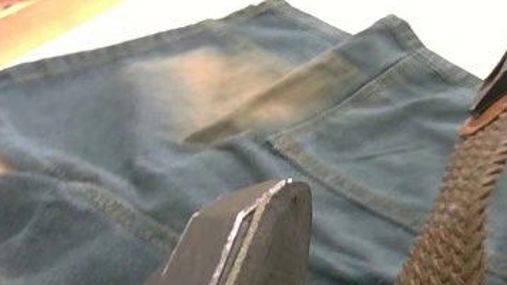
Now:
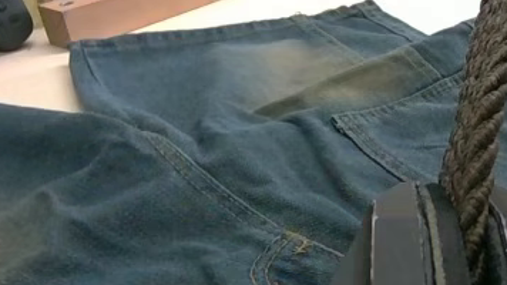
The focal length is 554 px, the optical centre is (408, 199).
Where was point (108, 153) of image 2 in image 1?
[43, 215]
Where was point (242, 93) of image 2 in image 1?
[168, 120]
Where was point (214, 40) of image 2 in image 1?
[121, 57]
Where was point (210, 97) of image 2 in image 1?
[133, 129]
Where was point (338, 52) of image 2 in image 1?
[256, 58]
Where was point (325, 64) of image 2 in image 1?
[246, 75]
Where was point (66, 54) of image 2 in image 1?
out of view
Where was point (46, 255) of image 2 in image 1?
out of view
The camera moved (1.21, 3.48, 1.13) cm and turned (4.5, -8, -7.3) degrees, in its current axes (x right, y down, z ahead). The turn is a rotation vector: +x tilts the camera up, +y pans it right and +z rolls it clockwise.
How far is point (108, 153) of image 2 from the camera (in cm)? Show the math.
Match in image 1: (43, 215)
Lens distortion: too large to triangulate
Estimated depth ≈ 30.5 cm
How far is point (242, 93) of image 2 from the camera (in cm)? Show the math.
Match in image 1: (168, 120)
Lens distortion: small
Corrected for the turn = (168, 120) rotated by (-4.5, 8, 7.3) degrees = (265, 143)
Shift in y = 143 - 93 = 50 px
Pixels from centre = 143 - 199 = -56 px
Depth = (focal length · move down - pixels from centre · move ahead) / shift = (554 · 3.48 - (-56) · 1.13) / 50 = (1927.92 - (-63.28)) / 50 = 1991.2 / 50 = 39.8 cm
